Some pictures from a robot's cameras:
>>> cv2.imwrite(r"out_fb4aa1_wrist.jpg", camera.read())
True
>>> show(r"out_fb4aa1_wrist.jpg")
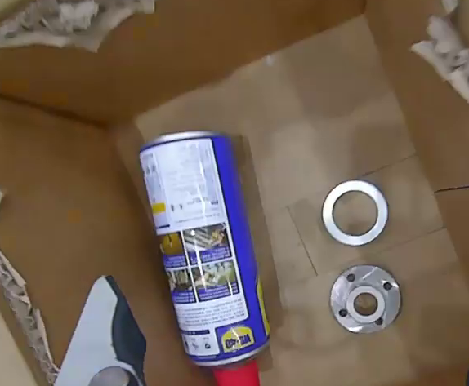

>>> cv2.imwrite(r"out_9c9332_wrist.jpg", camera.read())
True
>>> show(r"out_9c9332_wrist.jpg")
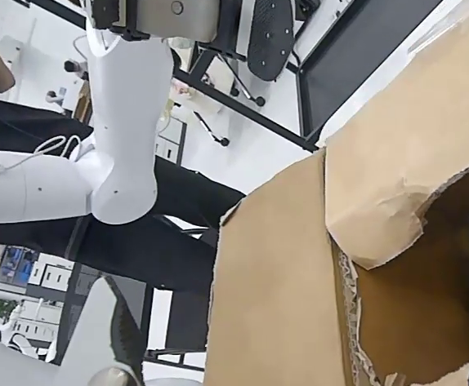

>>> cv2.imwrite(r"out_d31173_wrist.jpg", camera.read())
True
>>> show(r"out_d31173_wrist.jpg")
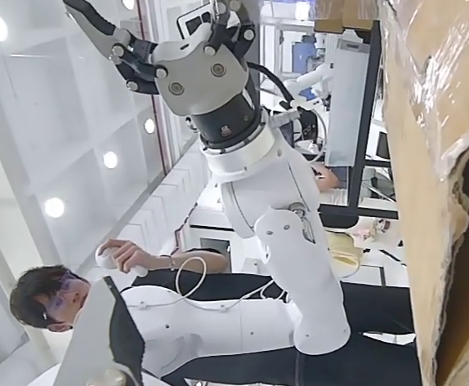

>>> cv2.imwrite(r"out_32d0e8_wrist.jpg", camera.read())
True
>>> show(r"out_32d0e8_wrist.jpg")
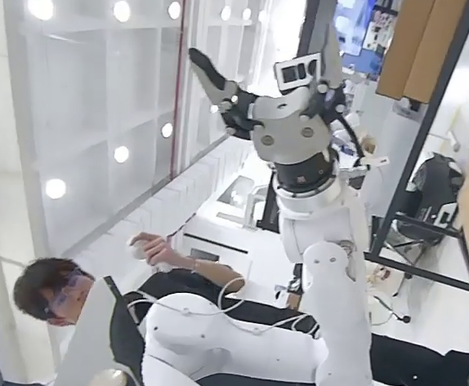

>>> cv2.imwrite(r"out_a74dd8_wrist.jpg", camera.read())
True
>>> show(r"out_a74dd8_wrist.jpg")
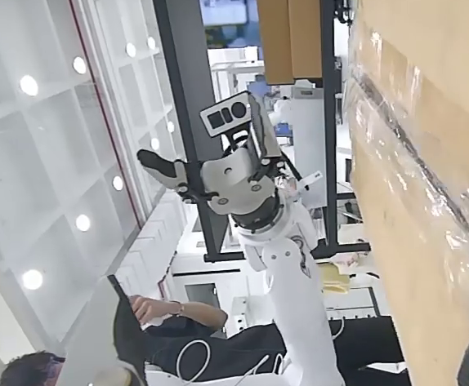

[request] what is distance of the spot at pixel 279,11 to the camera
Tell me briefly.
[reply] 32.9 in from the camera.
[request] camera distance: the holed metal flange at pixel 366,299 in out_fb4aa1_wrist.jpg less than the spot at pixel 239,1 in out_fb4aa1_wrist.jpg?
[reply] no
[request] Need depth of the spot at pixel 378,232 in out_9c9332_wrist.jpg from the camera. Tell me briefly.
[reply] The spot at pixel 378,232 in out_9c9332_wrist.jpg sits about 8.3 in away.
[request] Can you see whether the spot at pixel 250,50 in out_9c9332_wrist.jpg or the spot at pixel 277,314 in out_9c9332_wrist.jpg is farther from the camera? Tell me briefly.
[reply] The spot at pixel 250,50 in out_9c9332_wrist.jpg.
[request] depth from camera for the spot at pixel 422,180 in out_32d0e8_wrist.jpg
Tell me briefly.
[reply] I'd say 77.1 in.
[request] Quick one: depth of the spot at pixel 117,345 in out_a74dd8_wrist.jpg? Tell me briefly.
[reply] About 3.8 in from the camera.
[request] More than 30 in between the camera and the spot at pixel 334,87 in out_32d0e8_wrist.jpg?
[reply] no
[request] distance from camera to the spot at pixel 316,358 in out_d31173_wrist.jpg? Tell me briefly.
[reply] It's about 36.1 in away.
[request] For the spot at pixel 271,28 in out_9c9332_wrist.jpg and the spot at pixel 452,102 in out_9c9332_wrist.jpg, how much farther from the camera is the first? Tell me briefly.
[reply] It's 4.0 in deeper.
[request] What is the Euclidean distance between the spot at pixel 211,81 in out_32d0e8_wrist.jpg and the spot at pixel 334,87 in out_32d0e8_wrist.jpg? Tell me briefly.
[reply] Somewhere around 4.1 in.
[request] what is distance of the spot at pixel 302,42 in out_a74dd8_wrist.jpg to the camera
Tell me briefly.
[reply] 32.8 in, roughly.
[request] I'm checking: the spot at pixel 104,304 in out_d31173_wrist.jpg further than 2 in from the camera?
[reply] yes
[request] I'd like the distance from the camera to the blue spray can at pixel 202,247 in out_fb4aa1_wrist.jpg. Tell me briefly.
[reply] The depth is 10.7 in.
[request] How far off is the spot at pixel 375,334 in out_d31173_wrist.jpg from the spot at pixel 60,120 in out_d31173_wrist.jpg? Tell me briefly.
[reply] Estimated: 191.4 in.
